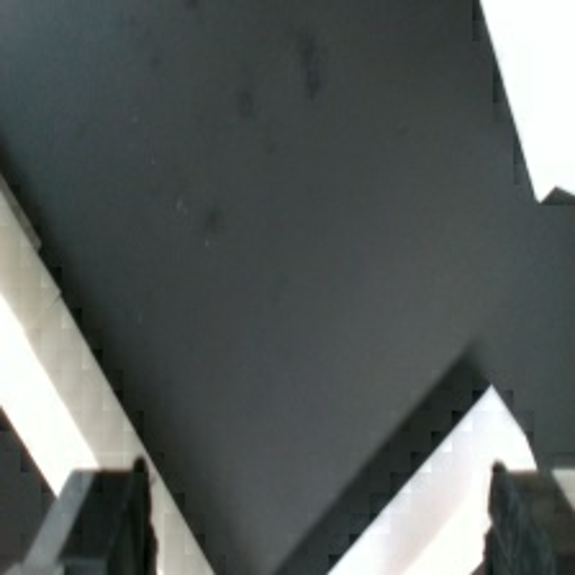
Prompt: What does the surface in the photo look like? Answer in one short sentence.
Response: It is a plain, dark grey surface with a few faint smudges.

Prompt: distance from camera to the spot at pixel column 437, row 209 in millimeters? A rough figure will do. Return JSON.
Response: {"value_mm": 195}

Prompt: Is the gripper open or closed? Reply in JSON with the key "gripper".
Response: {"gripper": "open"}

Prompt: What is the depth value of the spot at pixel column 186, row 224 in millimeters? A rough figure will do. Return JSON.
Response: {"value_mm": 190}

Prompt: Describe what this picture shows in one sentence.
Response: Two dark gripper fingers are spread apart at the bottom of a close view of a dark grey surface, with bright white and cream objects partly visible around the edges.

Prompt: Depth of the spot at pixel column 437, row 489 from the viewer in millimeters? A rough figure will do. Return JSON.
Response: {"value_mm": 202}

